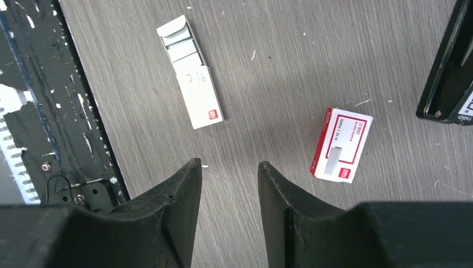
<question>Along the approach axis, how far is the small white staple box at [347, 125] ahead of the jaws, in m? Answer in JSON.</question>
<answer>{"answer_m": 0.066}</answer>
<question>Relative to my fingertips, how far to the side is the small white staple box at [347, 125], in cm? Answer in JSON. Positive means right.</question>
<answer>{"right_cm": 10.7}</answer>
